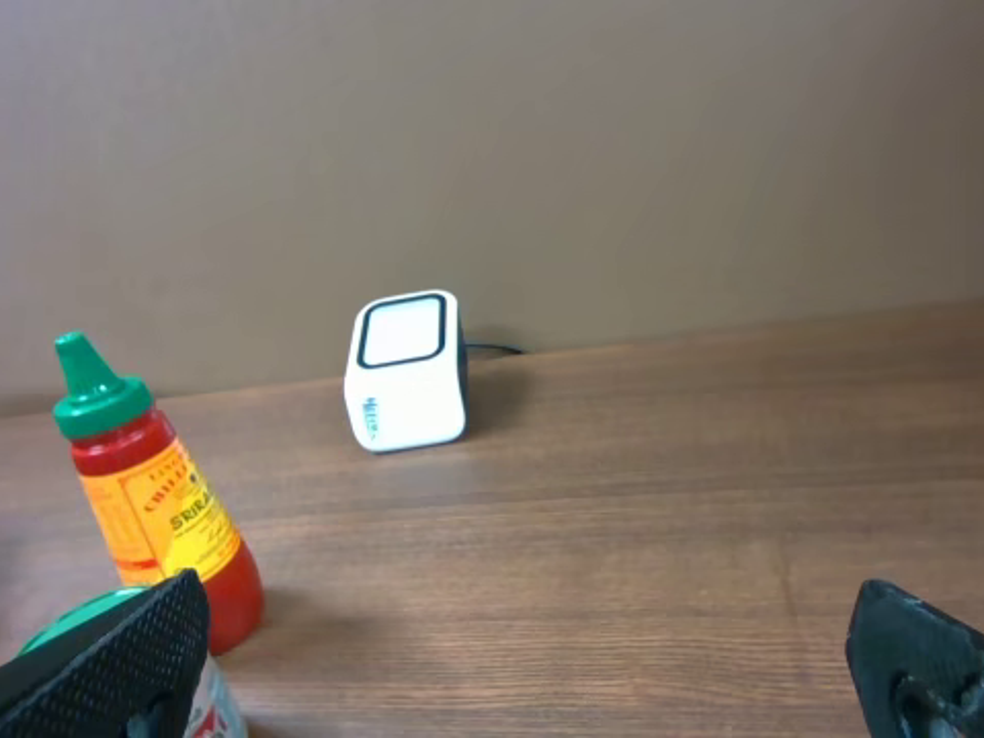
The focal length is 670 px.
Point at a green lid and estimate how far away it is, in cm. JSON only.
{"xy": [109, 398], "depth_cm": 30.3}
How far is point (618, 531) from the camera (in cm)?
39.0
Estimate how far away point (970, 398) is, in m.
0.45
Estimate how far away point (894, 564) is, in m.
0.33
